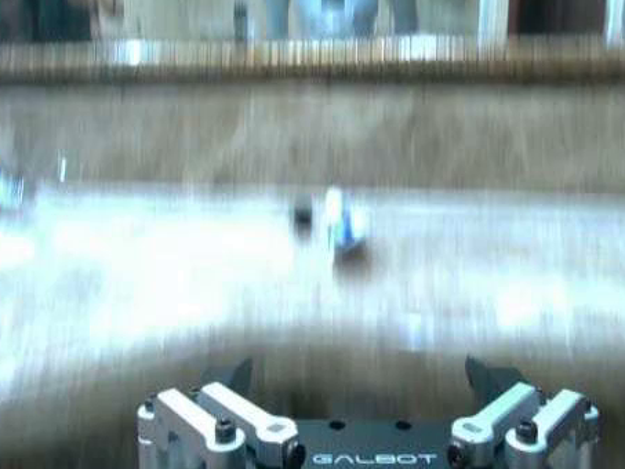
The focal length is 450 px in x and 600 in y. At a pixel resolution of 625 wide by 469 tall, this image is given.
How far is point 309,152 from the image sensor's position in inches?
27.06

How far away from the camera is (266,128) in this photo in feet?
2.27

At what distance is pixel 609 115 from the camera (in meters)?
0.61

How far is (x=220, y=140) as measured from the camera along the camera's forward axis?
0.71m

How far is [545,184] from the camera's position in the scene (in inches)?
25.09

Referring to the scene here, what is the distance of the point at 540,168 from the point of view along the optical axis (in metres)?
0.64

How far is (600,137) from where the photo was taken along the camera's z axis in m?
0.62

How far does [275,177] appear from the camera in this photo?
0.70 meters
